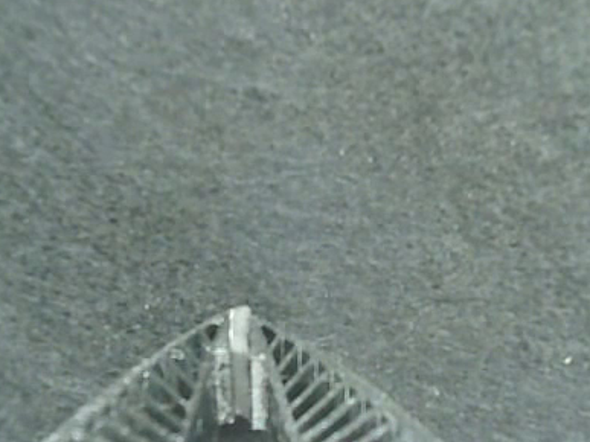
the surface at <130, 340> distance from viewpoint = 139 millimetres
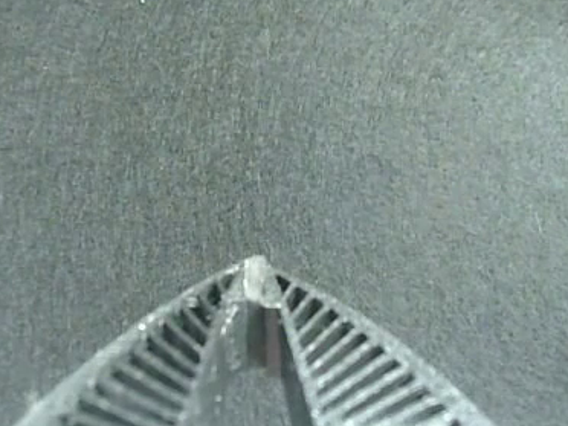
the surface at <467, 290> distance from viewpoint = 153 millimetres
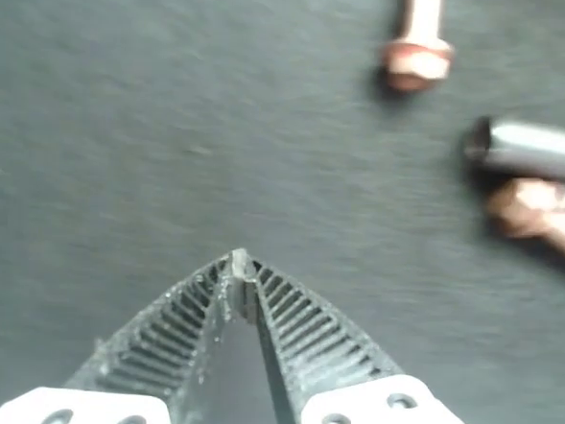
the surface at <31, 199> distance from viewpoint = 128 millimetres
